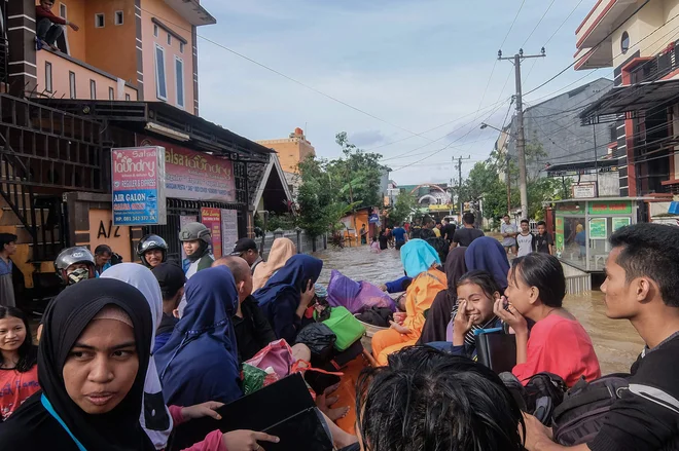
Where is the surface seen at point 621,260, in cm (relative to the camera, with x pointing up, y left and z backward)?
(-12, -97, -168)

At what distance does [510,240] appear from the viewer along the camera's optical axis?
1697 cm

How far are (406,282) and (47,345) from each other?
5319mm

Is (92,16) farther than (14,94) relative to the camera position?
Yes

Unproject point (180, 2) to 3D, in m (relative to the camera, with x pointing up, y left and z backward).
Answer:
(5.53, 3.94, -12.16)

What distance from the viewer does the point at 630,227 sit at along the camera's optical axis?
1.75 meters

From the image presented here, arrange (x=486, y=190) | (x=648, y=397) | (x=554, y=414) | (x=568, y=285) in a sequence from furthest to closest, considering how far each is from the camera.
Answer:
1. (x=486, y=190)
2. (x=568, y=285)
3. (x=554, y=414)
4. (x=648, y=397)

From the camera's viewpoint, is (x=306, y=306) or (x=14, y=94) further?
(x=14, y=94)

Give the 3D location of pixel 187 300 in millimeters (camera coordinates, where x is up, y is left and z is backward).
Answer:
(-365, 737, -2385)

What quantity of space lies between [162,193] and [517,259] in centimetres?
620

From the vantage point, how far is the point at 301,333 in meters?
3.17

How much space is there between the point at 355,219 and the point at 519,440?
34024 millimetres

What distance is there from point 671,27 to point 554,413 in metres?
15.4

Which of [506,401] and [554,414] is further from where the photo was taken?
[554,414]

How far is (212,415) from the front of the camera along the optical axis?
197 centimetres

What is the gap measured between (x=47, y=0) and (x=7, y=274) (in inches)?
198

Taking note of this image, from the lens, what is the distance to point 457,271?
4.22 meters

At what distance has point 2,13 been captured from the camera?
751 cm

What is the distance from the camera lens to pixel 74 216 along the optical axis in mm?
7227

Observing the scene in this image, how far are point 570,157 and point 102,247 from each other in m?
38.1

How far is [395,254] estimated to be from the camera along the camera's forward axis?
22312 millimetres

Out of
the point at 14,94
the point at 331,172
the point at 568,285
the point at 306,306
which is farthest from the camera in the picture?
the point at 331,172

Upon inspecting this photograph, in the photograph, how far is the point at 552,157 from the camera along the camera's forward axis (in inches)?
1511
